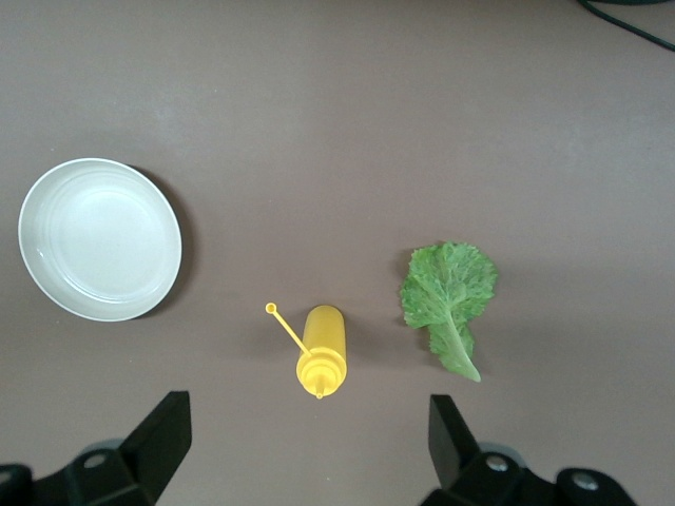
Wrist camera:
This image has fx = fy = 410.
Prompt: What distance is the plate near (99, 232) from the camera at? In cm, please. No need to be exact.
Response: 51 centimetres, roughly.

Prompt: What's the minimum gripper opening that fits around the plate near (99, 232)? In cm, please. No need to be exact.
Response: About 20 centimetres, judging by the image.

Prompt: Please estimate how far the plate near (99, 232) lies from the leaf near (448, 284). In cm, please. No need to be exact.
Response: Around 44 centimetres, point to point.

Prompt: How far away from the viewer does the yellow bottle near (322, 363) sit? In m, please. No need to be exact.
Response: That's 0.38 metres.

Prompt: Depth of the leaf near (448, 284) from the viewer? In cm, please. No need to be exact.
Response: The leaf near (448, 284) sits about 49 centimetres away.

